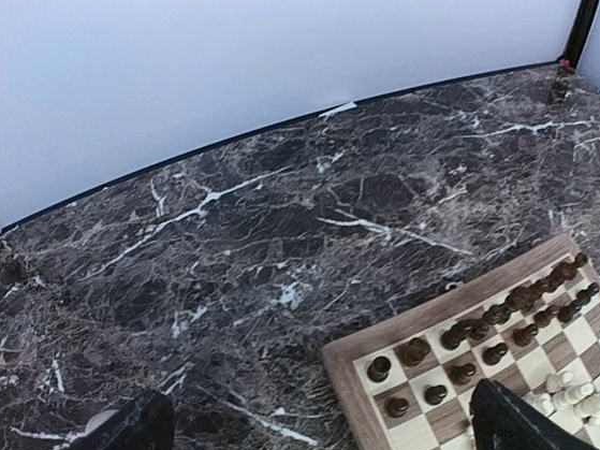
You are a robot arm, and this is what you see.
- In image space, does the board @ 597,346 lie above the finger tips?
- Yes.
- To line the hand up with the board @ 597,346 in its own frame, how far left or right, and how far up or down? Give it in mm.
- To line the gripper up with the board @ 597,346 in its own frame, it should move 260 mm to the right and 129 mm down.
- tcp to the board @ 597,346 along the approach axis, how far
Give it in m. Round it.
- The board @ 597,346 is 0.13 m ahead.
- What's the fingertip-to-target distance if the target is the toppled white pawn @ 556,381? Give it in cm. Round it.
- It measures 27 cm.
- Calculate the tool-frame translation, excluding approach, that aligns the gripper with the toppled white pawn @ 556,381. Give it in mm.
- Move 202 mm to the right and 141 mm down.
